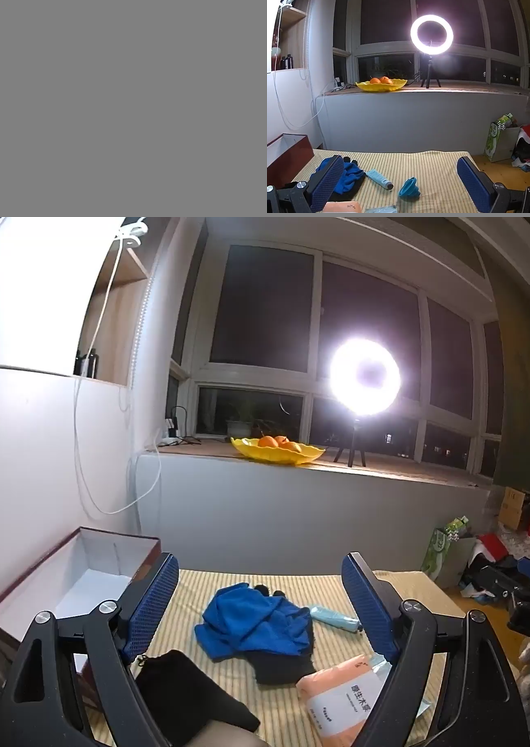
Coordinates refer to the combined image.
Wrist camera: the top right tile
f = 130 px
Input: the depth at the blue funnel seen at (x=409, y=188)?
(a) 555 millimeters
(b) 272 millimeters
(c) 1132 millimeters
(d) 133 millimeters
Output: b
Input: Answer this for the image: the spot at pixel (x=367, y=34) closer to the camera than the pale tube seen at (x=379, y=178)?
(a) Yes
(b) No
Output: b
Input: Please tell me the depth of the spot at pixel (x=475, y=69) as seen from the camera.
(a) 676 millimeters
(b) 954 millimeters
(c) 1901 millimeters
(d) 1347 millimeters
Output: d
Input: Need the farther of the spot at pixel (x=323, y=182) and the spot at pixel (x=495, y=29) from the camera.
(a) the spot at pixel (x=323, y=182)
(b) the spot at pixel (x=495, y=29)
Output: b
